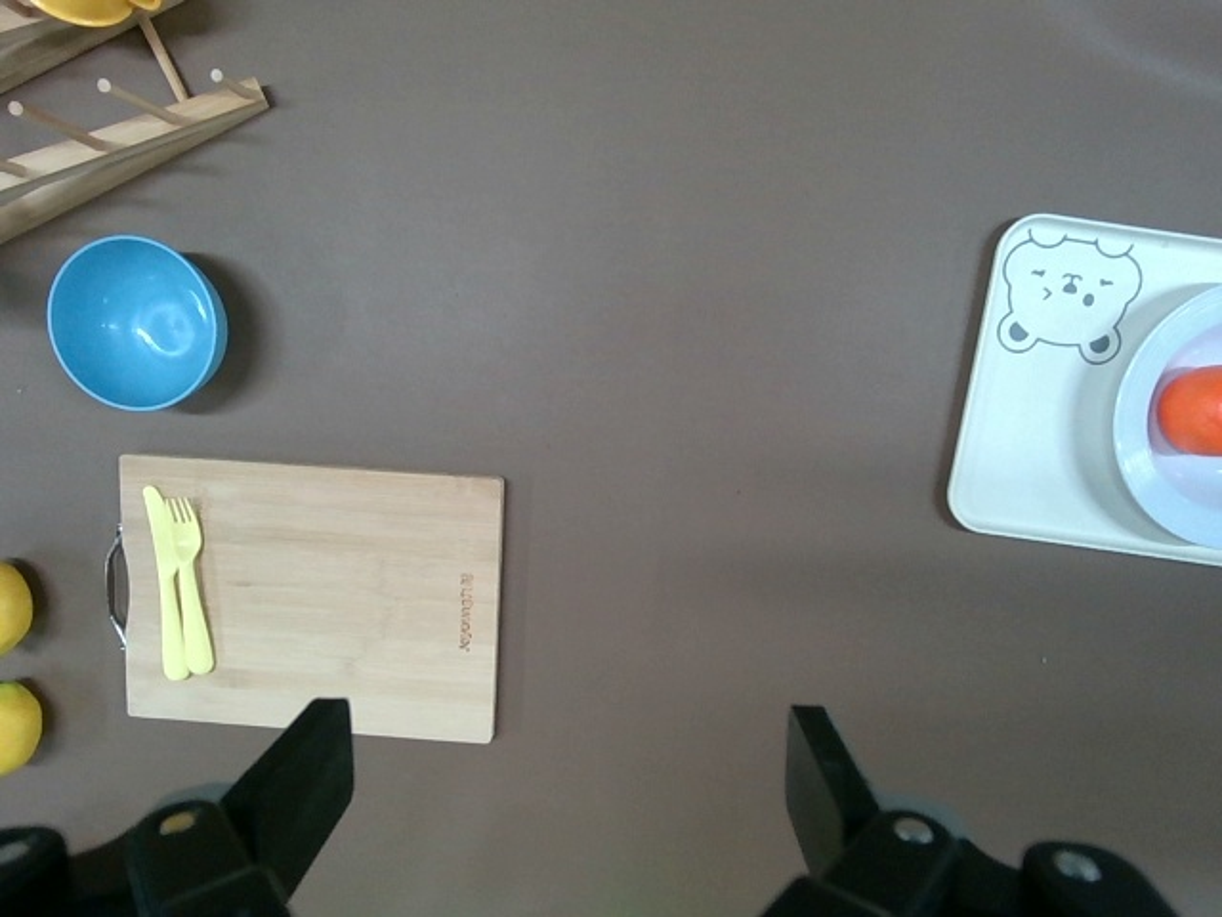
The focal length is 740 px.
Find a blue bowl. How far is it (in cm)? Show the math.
Pixel: (138, 325)
Opposite edges: (76, 381), (191, 266)
Size in the image = sqrt((191 - 76)**2 + (381 - 266)**2) = 163 px
Actual size ~ 12.8 cm
Depth = focal length * actual size / size in the image = 740 * 12.8 / 163 = 58.1 cm
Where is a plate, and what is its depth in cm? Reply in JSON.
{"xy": [1177, 486], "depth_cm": 62.2}
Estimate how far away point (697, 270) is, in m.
0.612
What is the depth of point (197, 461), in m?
0.627
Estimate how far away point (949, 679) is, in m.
0.650
